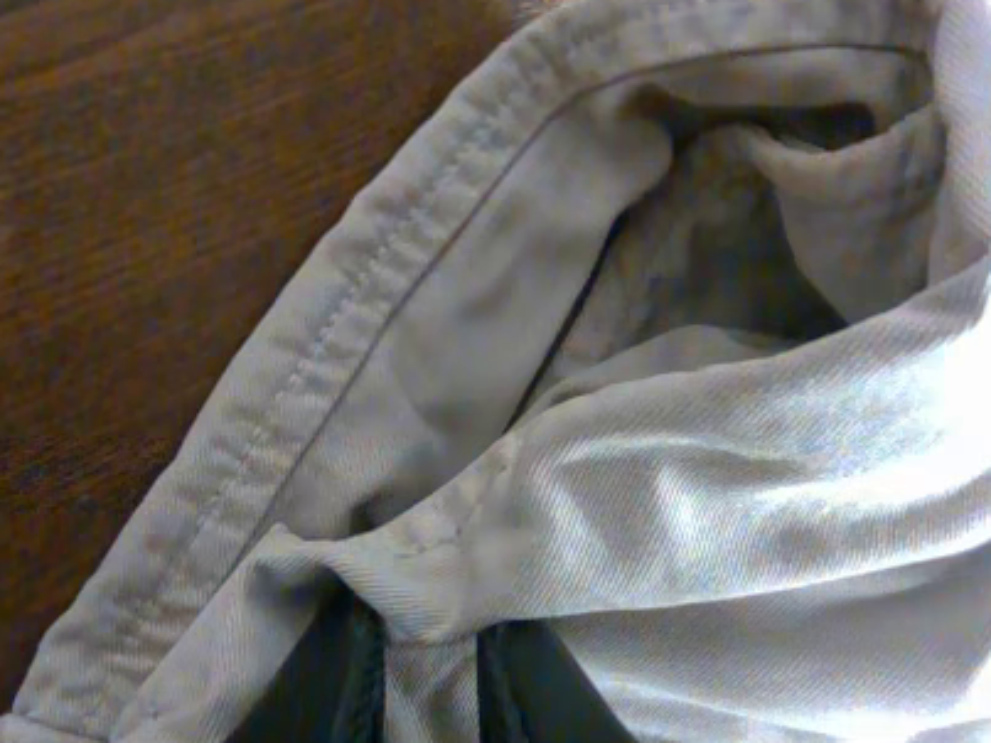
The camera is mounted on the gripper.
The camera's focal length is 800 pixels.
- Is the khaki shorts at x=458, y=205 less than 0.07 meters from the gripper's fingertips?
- Yes.
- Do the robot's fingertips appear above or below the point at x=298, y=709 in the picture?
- Above.
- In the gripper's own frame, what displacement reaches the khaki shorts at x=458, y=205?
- Right 0.004 meters, then up 0.038 meters, then forward 0.039 meters.
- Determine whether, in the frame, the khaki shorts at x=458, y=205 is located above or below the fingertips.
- Above.
